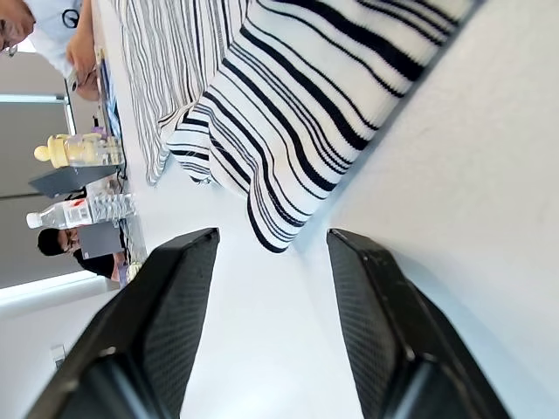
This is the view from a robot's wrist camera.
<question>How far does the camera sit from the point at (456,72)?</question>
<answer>~6.9 cm</answer>
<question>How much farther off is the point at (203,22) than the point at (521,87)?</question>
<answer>~9.8 cm</answer>
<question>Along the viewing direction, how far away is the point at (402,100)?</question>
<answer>~7.7 cm</answer>
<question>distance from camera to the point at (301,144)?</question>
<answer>~9.7 cm</answer>
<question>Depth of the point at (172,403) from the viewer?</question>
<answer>~6.7 cm</answer>
